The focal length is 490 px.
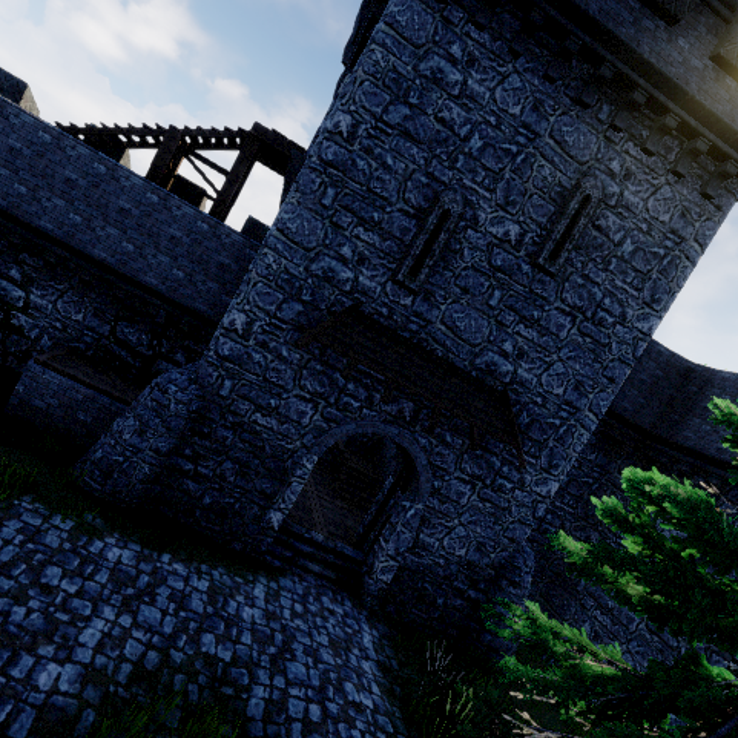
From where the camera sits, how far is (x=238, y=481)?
1144 centimetres

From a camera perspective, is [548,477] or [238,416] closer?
[238,416]

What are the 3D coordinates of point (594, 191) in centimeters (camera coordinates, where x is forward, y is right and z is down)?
(1229, 529, -423)

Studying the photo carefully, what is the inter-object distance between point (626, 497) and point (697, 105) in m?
11.4

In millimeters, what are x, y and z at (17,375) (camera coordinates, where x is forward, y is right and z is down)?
(13298, -10177, 177)

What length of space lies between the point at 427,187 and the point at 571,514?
1219cm

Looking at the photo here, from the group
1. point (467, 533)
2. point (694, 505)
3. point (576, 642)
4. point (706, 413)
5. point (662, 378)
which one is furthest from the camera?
point (662, 378)

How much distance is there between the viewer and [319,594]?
38.3 ft

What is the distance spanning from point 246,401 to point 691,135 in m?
12.3

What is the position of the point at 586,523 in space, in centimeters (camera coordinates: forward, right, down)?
(1741, 731, 528)

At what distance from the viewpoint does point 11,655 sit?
5.80 metres

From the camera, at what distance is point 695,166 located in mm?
12895

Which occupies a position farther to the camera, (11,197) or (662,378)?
(662,378)

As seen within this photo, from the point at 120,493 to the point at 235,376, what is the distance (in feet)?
11.7

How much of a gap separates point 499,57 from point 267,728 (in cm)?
1381

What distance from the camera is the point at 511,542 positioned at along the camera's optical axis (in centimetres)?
1362

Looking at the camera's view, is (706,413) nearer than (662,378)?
Yes

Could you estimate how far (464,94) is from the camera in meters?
11.3

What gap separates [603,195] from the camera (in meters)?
12.4

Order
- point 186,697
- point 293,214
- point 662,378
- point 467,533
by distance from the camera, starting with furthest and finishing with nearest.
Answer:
point 662,378, point 467,533, point 293,214, point 186,697

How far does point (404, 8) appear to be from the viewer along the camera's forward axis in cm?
1078

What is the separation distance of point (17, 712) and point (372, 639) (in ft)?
24.7

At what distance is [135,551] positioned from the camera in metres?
8.94
